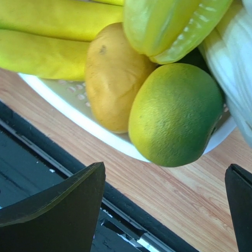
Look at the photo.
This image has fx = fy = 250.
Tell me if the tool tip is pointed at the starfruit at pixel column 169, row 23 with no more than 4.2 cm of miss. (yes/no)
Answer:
no
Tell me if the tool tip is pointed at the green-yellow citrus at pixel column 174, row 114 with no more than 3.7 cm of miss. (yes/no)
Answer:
yes
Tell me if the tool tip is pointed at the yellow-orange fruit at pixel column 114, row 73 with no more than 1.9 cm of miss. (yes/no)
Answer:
no
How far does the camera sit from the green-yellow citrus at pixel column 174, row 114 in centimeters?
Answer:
15.1 cm
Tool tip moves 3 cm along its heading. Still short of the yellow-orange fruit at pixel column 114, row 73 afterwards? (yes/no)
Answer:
yes
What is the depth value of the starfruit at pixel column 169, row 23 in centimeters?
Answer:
15.2 cm
